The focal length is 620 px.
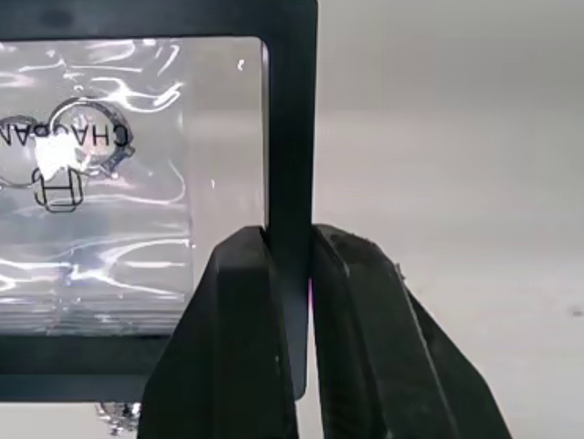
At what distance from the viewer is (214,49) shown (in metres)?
0.094

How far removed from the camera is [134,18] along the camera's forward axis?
0.279 ft

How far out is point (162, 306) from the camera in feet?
0.371

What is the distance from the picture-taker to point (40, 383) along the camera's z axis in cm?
10.8

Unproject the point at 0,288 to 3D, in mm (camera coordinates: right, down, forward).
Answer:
(-53, 13, 109)

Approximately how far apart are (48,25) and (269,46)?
0.032 metres

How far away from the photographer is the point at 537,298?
23.3 centimetres

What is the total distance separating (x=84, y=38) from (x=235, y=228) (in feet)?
0.134

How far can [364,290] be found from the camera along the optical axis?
0.078 m

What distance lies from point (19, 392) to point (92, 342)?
0.015m

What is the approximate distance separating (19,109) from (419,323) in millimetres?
71

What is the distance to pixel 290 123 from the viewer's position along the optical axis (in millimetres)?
92

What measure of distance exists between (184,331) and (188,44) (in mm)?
46

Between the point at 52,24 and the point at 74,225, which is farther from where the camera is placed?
the point at 74,225

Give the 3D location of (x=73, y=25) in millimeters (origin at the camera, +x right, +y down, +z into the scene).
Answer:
(-31, -28, 85)

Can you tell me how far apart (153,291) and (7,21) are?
0.053m

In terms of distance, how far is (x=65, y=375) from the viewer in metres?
0.108

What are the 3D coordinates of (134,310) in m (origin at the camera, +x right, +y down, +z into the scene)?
(-0.029, 0.017, 0.113)

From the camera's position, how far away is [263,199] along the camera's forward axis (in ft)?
0.344

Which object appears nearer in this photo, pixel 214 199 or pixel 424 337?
pixel 424 337
